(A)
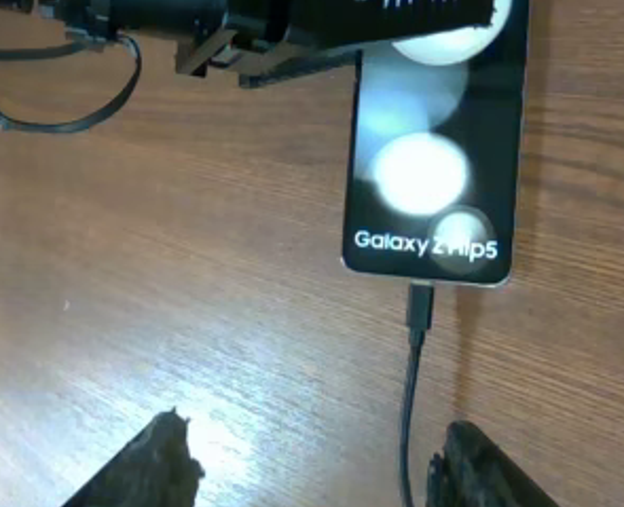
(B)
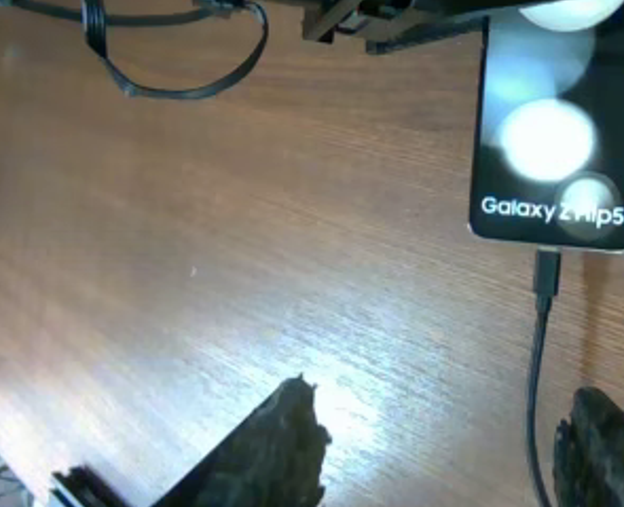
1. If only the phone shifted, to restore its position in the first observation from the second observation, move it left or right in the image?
left
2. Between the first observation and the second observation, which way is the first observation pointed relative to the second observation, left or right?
right
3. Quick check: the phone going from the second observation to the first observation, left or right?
left
